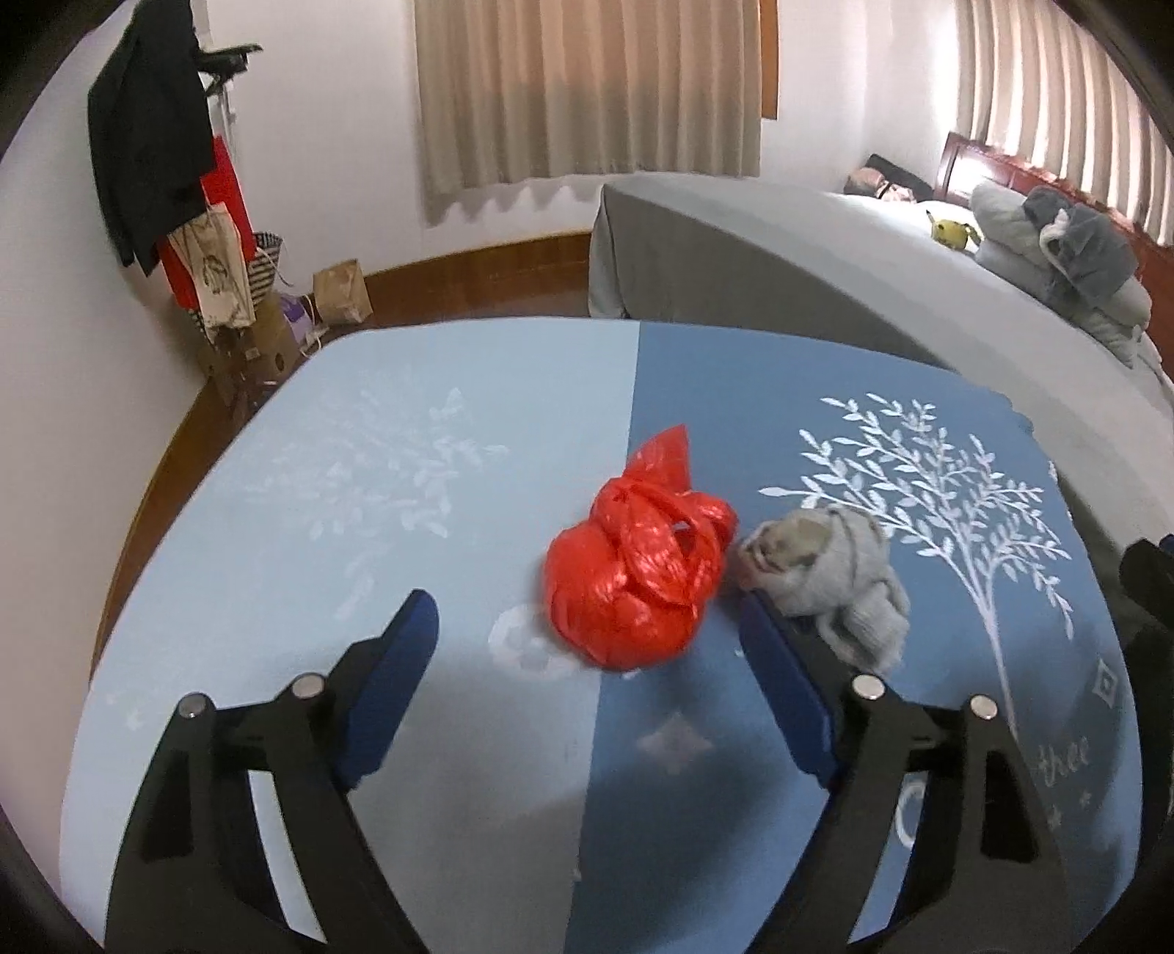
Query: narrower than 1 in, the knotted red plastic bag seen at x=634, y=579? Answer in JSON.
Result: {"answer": false}
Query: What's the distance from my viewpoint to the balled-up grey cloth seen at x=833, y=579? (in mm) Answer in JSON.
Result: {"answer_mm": 124}
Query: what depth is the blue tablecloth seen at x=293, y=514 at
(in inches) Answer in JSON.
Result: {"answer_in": 7.8}
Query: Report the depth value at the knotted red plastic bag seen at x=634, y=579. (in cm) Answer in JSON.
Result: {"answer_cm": 12.7}
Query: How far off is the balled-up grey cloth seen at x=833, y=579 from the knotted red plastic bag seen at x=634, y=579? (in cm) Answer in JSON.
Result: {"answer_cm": 6.4}
